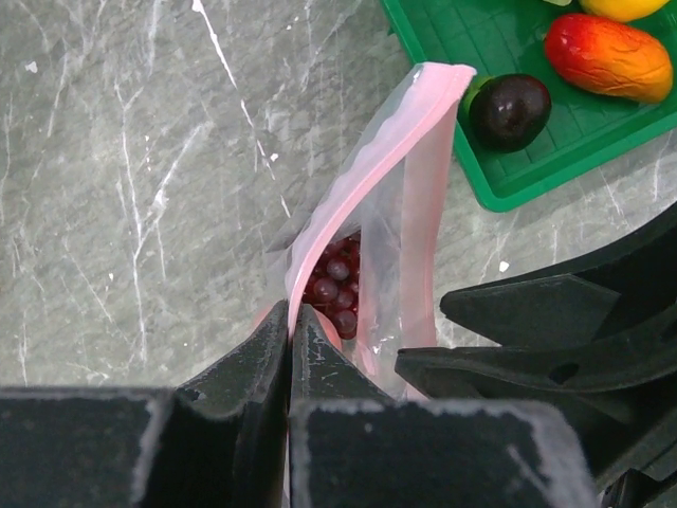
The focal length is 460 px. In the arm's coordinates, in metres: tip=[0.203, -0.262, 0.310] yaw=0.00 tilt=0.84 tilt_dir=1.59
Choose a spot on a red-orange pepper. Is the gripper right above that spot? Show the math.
Red-orange pepper: pixel (608, 55)
Spot straight below the gripper: (314, 258)
Gap right in the image ≈ 0.240 m
Gap up in the image ≈ 0.171 m
Image right, in the arm's axes = (cos(yaw), sin(yaw)) = (cos(0.00), sin(0.00)) = (1.000, 0.000)
Image up, in the arm's axes = (-sin(yaw), cos(yaw)) = (0.000, 1.000)
Move = gap right × image right + gap up × image up = 0.240 × (1.000, 0.000) + 0.171 × (0.000, 1.000) = (0.240, 0.171) m
Target = tip + move = (0.203, -0.262) + (0.240, 0.171) = (0.443, -0.091) m
Length of the move = √(0.240² + 0.171²) = 0.295 m
Lined up (within 0.02 m)? 0.295 ≥ 0.02, so no
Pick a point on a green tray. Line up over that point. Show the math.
Green tray: pixel (522, 191)
Spot straight below the gripper: (314, 258)
Gap right in the image ≈ 0.170 m
Gap up in the image ≈ 0.061 m
Image right, in the arm's axes = (cos(yaw), sin(yaw)) = (cos(0.00), sin(0.00)) = (1.000, 0.000)
Image up, in the arm's axes = (-sin(yaw), cos(yaw)) = (0.000, 1.000)
Move = gap right × image right + gap up × image up = 0.170 × (1.000, 0.000) + 0.061 × (0.000, 1.000) = (0.170, 0.061) m
Target = tip + move = (0.203, -0.262) + (0.170, 0.061) = (0.373, -0.201) m
Length of the move = √(0.170² + 0.061²) = 0.181 m
Lined up before the move (within 0.02 m)? 0.181 ≥ 0.02, so no
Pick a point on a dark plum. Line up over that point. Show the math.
Dark plum: pixel (510, 109)
Spot straight below the gripper: (314, 258)
Gap right in the image ≈ 0.159 m
Gap up in the image ≈ 0.126 m
Image right, in the arm's axes = (cos(yaw), sin(yaw)) = (cos(0.00), sin(0.00)) = (1.000, 0.000)
Image up, in the arm's axes = (-sin(yaw), cos(yaw)) = (0.000, 1.000)
Move = gap right × image right + gap up × image up = 0.159 × (1.000, 0.000) + 0.126 × (0.000, 1.000) = (0.159, 0.126) m
Target = tip + move = (0.203, -0.262) + (0.159, 0.126) = (0.362, -0.136) m
Length of the move = √(0.159² + 0.126²) = 0.203 m
Lined up before the move (within 0.02 m)? 0.203 ≥ 0.02, so no
